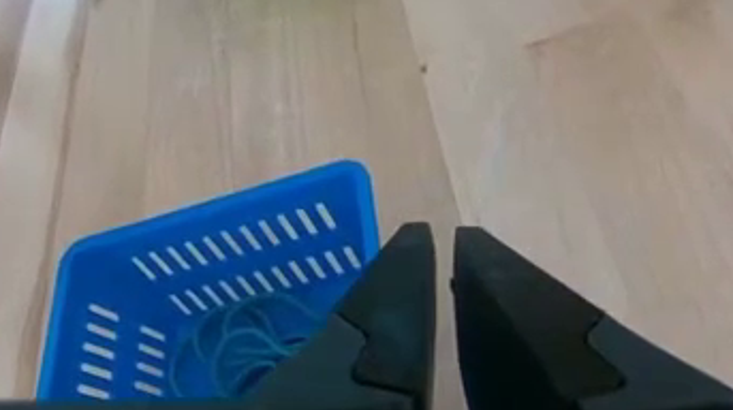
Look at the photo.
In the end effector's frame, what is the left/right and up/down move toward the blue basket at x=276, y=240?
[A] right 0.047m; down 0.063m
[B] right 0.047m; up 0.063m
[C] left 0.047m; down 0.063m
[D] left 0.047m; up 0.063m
[C] left 0.047m; down 0.063m
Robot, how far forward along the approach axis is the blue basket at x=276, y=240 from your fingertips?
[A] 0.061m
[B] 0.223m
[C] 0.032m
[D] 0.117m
[D] 0.117m
